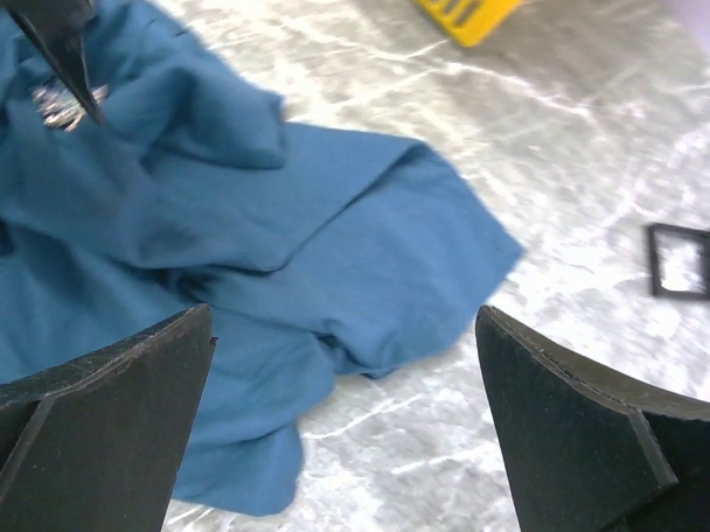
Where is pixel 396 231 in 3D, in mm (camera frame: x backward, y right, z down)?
(-358, 32, -27)

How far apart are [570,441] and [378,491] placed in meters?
0.273

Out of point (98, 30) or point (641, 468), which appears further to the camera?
point (98, 30)

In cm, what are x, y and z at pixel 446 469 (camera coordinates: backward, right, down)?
(-33.9, 6.8, 15.1)

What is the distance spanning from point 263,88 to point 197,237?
14.2cm

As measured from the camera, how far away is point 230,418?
28.8 centimetres

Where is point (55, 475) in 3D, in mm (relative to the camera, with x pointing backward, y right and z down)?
(-74, -48, 34)

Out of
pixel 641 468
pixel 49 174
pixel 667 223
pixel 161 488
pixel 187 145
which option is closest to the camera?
pixel 641 468

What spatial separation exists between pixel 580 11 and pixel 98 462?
56.2 centimetres

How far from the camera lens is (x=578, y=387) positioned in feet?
0.266

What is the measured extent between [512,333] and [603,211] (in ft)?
1.211

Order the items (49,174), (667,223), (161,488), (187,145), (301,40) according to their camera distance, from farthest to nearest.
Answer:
(667,223) → (301,40) → (187,145) → (49,174) → (161,488)

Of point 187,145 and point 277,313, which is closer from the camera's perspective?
point 277,313

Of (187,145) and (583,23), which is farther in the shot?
(583,23)

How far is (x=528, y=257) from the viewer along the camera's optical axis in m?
0.392

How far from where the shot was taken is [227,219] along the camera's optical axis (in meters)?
0.324

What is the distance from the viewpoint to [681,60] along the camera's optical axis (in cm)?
49.3

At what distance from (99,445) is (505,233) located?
0.351 meters

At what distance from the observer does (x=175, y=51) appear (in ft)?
0.912

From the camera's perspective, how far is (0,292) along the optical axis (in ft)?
0.919

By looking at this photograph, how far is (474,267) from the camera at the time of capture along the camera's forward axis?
372 millimetres

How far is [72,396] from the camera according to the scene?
7.9cm

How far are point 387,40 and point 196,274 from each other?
0.857 feet
